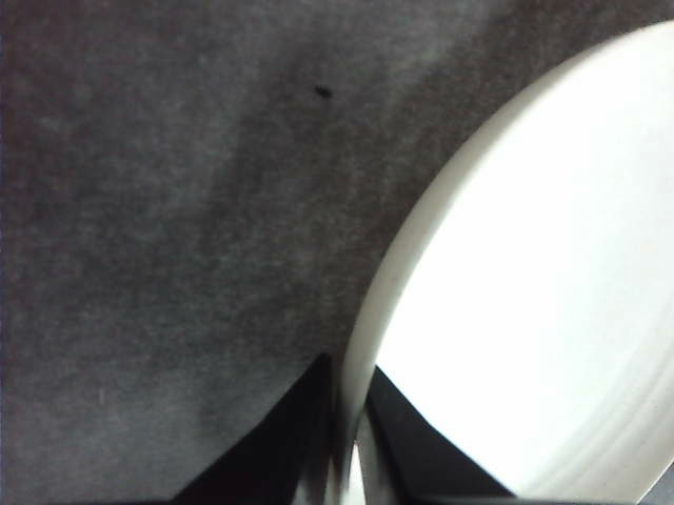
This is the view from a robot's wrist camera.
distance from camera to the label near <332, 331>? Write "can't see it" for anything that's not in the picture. can't see it
How far back from the lens is the point at <429, 286>? 127mm
i need the depth for the point at <503, 141> 89mm
Where in the image do you see a white plate, and how far from the camera (in millimeters)? Write "can't see it" for anything that's not in the picture. <548, 295>, 159mm
